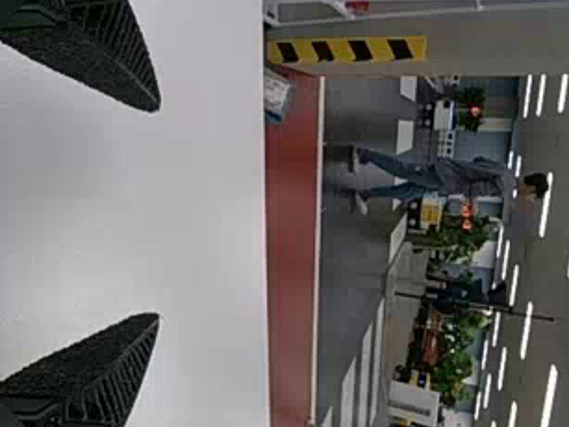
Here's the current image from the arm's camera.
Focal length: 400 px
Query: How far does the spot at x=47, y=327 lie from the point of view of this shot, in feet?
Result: 0.7 ft
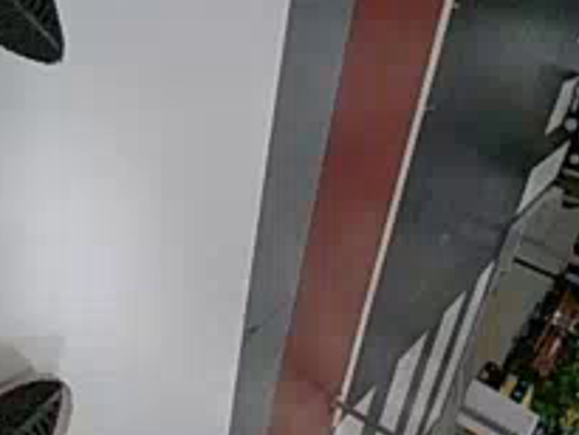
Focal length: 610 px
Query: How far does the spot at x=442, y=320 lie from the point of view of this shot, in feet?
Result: 17.6 ft
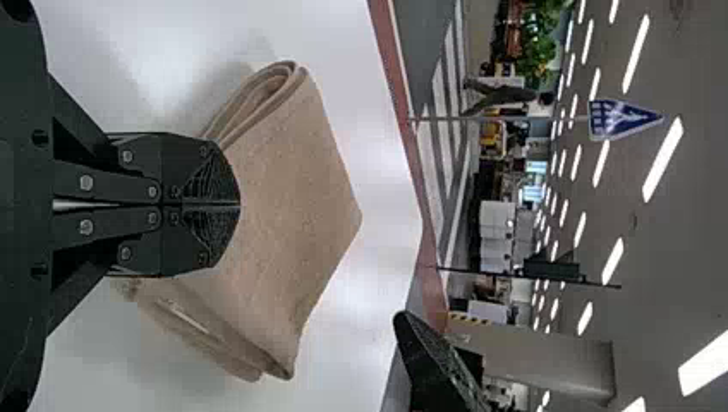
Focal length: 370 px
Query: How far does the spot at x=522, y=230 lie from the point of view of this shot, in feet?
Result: 28.1 ft
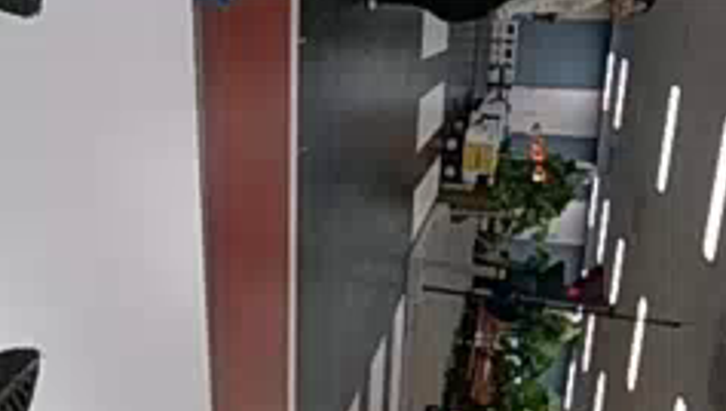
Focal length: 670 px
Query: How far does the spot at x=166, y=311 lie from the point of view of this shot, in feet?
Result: 1.4 ft
